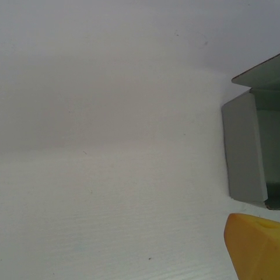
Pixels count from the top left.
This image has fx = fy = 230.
hand lateral shift for the paper box at pixel (250,157) (inches) ... 5.0 to the right
the paper box at pixel (250,157) camera range (inches) ... 8.3
